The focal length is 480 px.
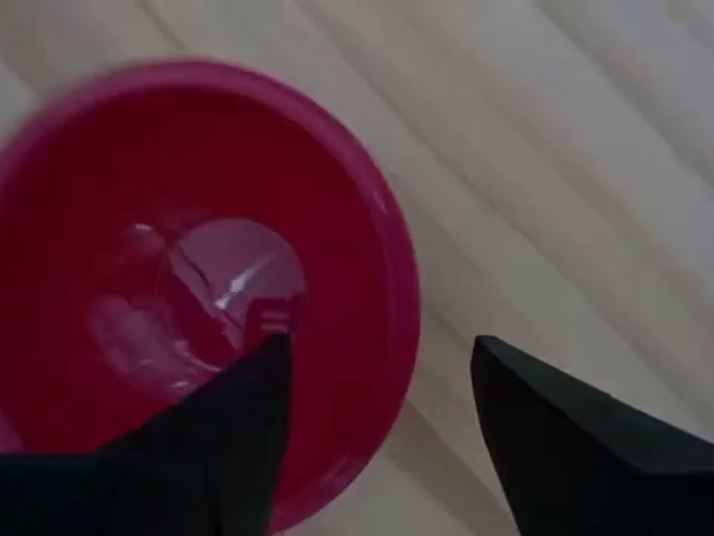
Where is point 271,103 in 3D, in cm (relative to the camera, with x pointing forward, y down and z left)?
(11.3, -3.9, 2.0)

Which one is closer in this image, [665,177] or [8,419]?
[8,419]

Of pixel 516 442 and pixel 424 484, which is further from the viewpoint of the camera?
pixel 424 484

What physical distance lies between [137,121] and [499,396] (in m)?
0.107

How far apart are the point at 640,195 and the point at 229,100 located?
0.415 feet

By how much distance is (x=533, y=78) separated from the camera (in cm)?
15.6

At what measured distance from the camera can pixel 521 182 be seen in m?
0.156

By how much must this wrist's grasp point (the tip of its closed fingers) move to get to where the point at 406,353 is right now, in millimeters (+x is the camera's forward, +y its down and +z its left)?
(1, 0, -6)

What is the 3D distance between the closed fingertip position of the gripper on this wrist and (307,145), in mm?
52

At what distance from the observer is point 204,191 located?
0.139 m

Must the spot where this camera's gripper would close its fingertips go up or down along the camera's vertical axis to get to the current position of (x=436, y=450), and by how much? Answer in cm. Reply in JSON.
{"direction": "down", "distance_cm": 4.0}

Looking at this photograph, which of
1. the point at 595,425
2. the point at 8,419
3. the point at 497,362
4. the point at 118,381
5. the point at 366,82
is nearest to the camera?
the point at 595,425

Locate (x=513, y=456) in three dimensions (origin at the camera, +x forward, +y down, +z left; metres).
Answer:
(0.087, 0.033, -0.028)

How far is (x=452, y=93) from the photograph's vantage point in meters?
0.158

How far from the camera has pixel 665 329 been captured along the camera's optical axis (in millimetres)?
154

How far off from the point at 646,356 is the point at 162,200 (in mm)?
155

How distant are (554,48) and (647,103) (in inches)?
1.33

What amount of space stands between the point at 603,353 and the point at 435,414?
5.6cm

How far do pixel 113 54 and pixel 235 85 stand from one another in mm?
81

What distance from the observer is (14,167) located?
0.114 meters

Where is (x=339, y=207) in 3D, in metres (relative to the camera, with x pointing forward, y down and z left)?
(0.122, -0.015, 0.004)

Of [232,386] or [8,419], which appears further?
[8,419]

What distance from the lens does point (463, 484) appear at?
0.157m

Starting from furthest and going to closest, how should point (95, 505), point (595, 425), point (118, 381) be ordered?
point (118, 381), point (595, 425), point (95, 505)

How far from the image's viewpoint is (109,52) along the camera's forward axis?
0.537 ft

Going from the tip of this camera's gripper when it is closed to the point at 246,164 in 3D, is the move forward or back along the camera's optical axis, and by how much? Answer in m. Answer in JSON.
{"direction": "forward", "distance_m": 0.022}

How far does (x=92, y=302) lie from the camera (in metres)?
0.139
